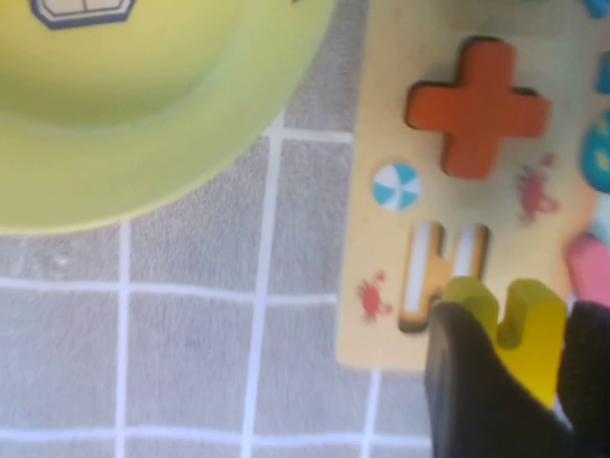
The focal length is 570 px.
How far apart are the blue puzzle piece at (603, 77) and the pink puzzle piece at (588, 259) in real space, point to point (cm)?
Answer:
5.1 cm
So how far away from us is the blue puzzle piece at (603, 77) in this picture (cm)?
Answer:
15.5 cm
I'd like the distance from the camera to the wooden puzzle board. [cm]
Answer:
16.6 cm
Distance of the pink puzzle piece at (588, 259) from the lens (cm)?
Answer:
16.8 cm
